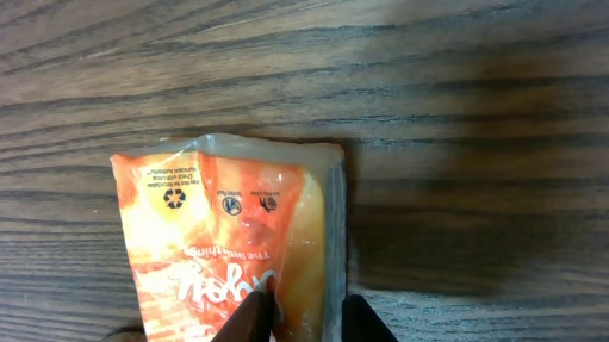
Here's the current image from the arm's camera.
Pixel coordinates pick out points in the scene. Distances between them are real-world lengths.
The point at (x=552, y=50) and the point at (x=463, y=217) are 40 mm apart.
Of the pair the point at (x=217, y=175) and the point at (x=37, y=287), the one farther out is the point at (x=37, y=287).
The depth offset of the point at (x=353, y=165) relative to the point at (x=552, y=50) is 20 mm.
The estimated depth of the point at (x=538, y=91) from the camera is 79 mm.
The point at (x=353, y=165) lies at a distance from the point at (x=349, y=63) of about 24 mm.
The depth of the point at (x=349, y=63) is 90 mm.
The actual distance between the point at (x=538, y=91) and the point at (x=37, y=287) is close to 181 mm.
